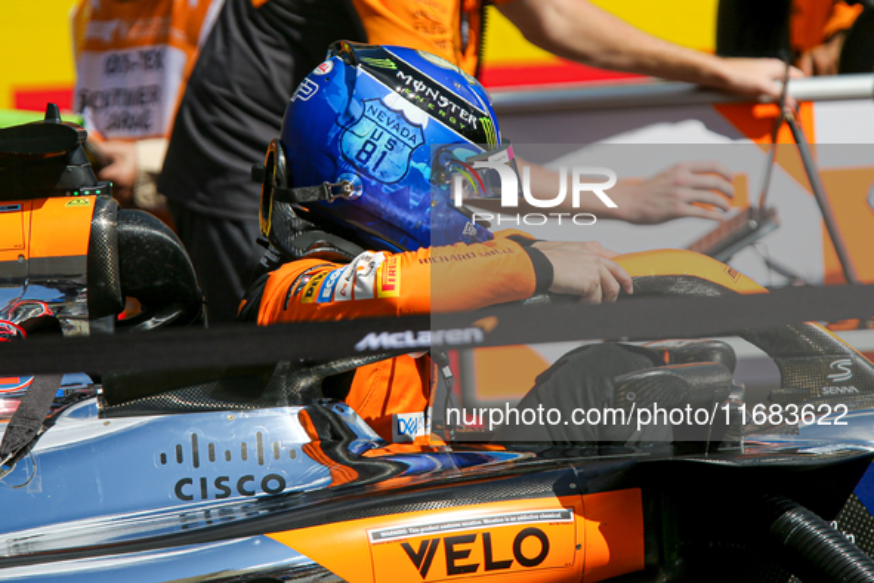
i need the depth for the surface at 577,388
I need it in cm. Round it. around 135 centimetres
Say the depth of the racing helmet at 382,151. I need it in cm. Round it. around 160 centimetres
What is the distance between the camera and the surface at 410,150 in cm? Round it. around 161 centimetres
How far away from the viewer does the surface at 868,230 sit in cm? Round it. around 141 centimetres
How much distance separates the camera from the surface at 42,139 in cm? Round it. around 157 centimetres
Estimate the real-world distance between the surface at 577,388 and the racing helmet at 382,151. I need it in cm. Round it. around 44 centimetres
